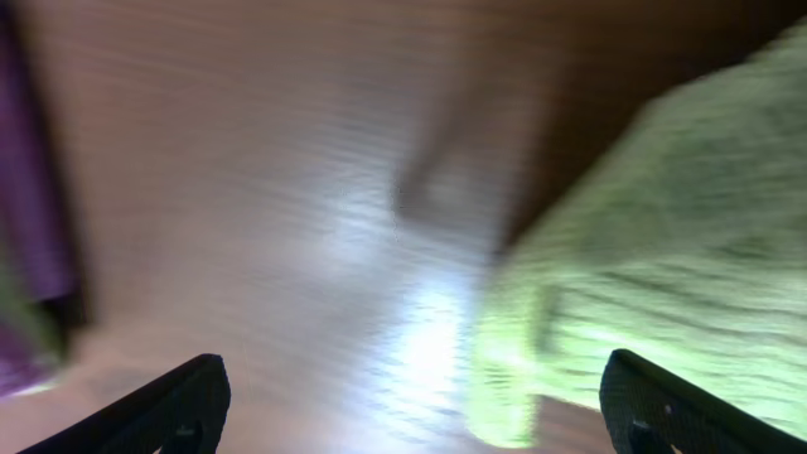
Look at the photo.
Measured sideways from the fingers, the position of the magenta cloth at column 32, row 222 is 16 cm to the left.
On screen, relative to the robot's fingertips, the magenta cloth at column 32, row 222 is higher.
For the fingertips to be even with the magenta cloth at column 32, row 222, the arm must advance 9 cm.
